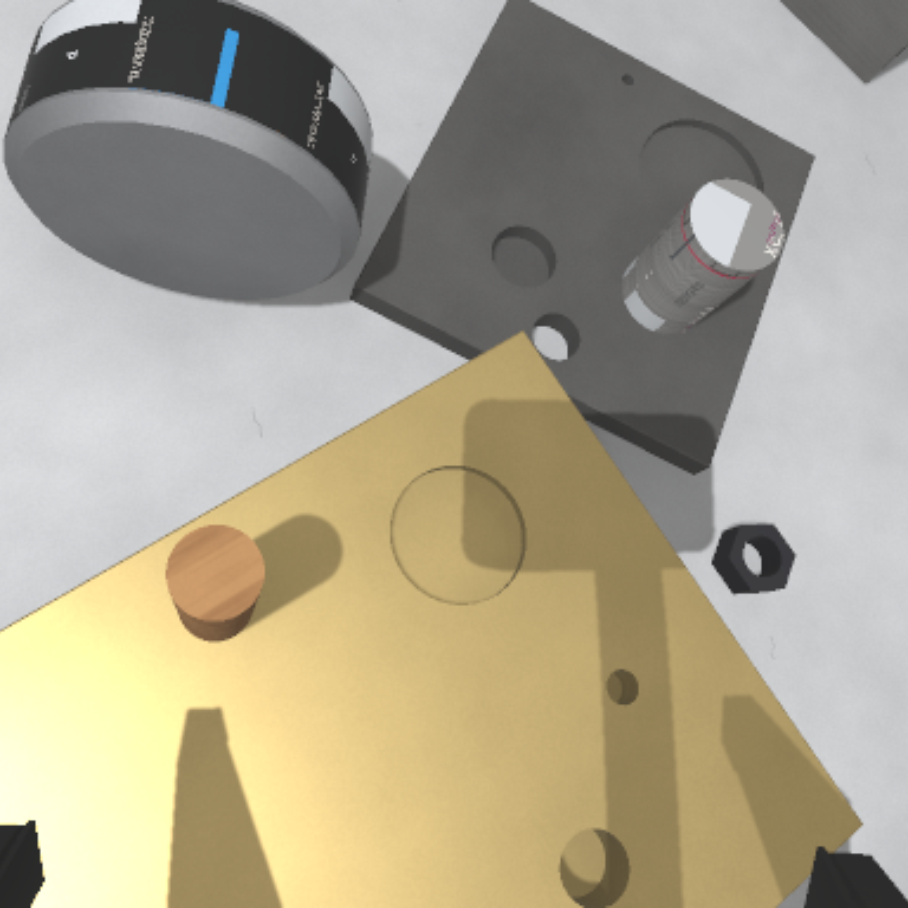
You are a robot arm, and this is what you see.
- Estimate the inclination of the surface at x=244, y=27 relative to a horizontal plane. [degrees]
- 13 deg
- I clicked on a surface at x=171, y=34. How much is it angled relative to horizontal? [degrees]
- 7 deg
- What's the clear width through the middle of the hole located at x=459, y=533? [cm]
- 3 centimeters
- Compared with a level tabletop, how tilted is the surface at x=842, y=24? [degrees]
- 90 deg
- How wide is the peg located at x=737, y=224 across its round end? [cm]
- 3 centimeters
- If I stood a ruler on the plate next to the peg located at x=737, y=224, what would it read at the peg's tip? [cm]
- 4 centimeters
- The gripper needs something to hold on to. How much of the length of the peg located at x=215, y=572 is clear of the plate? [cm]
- 5 centimeters
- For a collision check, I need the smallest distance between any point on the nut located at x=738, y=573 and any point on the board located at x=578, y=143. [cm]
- 2 centimeters
